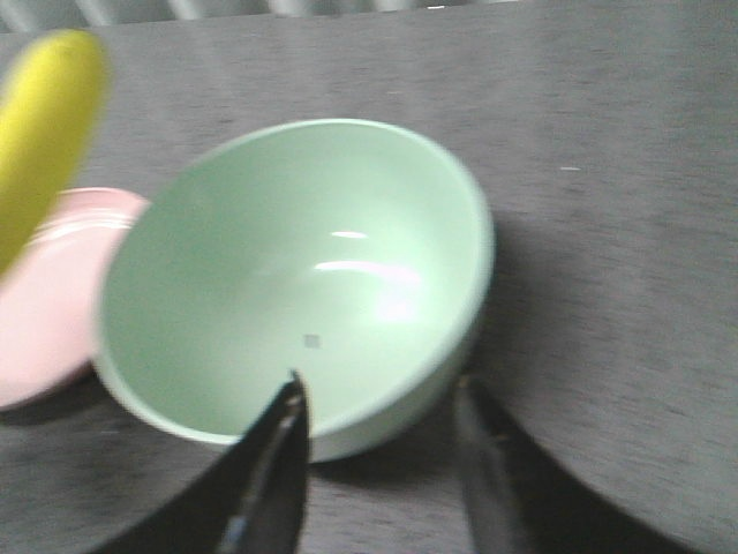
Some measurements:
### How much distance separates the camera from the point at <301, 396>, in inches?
4.1 in.

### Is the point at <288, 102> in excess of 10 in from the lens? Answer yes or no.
yes

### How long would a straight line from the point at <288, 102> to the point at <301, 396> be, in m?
It's about 0.461 m.

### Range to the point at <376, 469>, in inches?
It's roughly 11.3 in from the lens.

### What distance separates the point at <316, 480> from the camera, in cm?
Approximately 29.1 cm.

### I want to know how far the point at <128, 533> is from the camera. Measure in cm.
Roughly 6.8 cm from the viewpoint.

